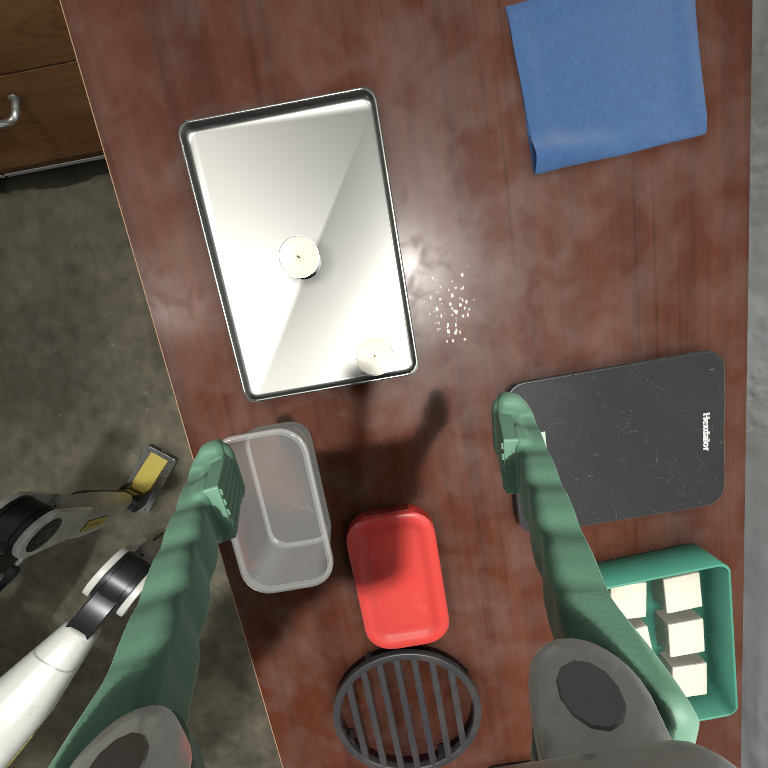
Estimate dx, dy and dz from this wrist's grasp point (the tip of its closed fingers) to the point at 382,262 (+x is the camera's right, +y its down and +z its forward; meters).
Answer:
(0.008, -0.148, 0.165)

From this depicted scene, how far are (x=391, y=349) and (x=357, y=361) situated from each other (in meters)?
0.035

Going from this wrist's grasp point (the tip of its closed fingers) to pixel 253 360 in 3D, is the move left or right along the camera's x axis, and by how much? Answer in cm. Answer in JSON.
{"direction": "left", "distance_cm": 12.4}

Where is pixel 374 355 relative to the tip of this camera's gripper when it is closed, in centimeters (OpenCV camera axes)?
(0.0, -5.8, 16.4)

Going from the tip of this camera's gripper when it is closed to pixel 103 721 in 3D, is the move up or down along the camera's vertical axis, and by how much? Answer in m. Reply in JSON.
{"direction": "down", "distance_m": 0.032}

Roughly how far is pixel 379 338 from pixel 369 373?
0.036 meters

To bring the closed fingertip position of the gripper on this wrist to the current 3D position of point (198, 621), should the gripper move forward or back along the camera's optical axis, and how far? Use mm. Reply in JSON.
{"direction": "back", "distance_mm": 75}

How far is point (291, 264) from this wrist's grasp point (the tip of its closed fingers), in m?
0.221

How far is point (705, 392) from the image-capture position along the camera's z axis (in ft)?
1.149

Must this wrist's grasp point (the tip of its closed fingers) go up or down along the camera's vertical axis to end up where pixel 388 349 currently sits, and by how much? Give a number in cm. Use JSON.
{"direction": "up", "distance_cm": 6.4}

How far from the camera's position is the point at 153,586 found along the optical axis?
0.094 meters

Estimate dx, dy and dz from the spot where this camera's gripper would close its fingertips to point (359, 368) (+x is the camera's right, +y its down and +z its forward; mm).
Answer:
(-16, -46, 183)

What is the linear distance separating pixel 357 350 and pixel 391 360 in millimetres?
35

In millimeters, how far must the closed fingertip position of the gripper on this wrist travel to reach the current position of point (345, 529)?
260

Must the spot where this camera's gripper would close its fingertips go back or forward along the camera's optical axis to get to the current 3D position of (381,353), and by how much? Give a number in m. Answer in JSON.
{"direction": "forward", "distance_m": 0.167}

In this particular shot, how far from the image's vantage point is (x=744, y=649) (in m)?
0.459

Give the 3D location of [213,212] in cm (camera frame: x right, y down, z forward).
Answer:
(-16.2, -16.2, 32.9)

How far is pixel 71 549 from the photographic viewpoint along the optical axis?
1.210 meters

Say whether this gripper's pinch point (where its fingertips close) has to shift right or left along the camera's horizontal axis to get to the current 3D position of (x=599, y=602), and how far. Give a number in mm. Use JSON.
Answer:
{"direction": "right", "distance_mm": 53}

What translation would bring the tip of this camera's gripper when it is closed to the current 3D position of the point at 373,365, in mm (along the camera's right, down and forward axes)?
(-1, -48, 169)
